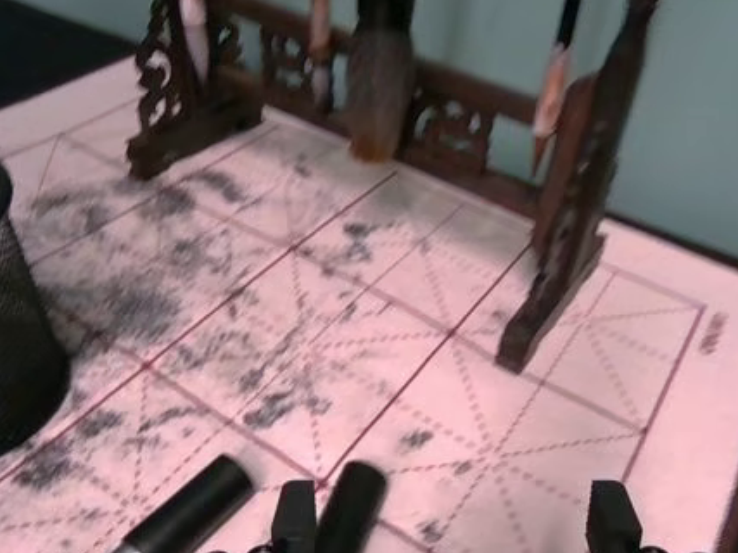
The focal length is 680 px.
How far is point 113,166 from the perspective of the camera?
1.408ft

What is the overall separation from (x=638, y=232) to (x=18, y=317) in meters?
0.323

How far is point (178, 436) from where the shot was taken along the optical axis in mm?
284

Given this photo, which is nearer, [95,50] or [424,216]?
[424,216]

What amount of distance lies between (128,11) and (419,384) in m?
0.425

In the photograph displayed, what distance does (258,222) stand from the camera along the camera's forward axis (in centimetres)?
39.0

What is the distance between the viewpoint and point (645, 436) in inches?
11.22

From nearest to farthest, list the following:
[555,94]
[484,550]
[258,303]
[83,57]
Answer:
[484,550]
[555,94]
[258,303]
[83,57]

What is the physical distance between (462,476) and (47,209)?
276 mm

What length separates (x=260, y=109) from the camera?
1.537ft

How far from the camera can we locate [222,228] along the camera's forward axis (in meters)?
0.386

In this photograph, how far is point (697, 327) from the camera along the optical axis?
335mm

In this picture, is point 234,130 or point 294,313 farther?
point 234,130

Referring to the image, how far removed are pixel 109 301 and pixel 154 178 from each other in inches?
4.25

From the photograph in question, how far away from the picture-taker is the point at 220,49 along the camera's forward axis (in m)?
0.410

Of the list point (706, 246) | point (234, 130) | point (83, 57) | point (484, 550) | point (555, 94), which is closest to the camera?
point (484, 550)

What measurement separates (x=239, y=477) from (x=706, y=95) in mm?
307

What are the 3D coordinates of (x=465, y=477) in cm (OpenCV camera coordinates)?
(3.9, 8.1, 27.0)

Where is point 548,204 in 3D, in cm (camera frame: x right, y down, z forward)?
(8.1, -3.2, 30.0)

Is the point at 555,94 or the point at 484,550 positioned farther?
the point at 555,94

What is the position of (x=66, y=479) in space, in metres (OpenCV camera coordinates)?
(-0.116, 0.078, 0.268)

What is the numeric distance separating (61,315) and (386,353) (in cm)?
15.6

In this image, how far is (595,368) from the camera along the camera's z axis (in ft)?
1.030
